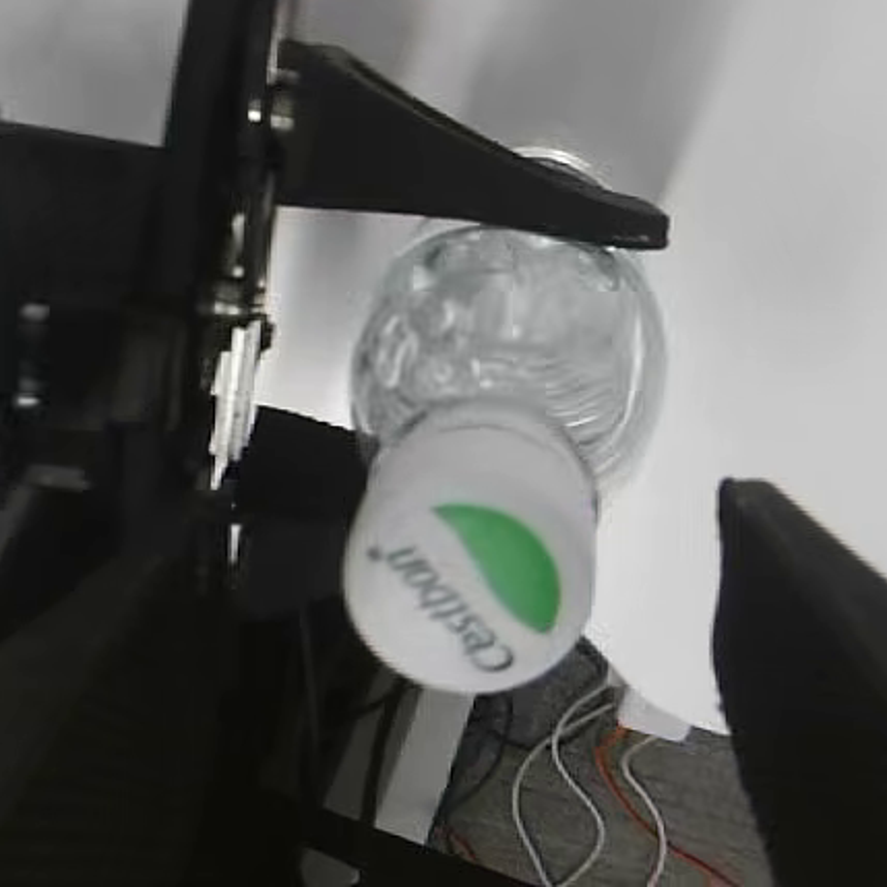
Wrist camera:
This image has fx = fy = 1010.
Q1. Is the sign of range_to(the bottle at (513, 340)) minus range_to(the cap at (470, 561)) negative or positive?
A1. positive

Q2. Suppose the bottle at (513, 340) were placed in the cap at (470, 561)'s spot. Would it appear smaller in the camera image than it does now?
A2. no

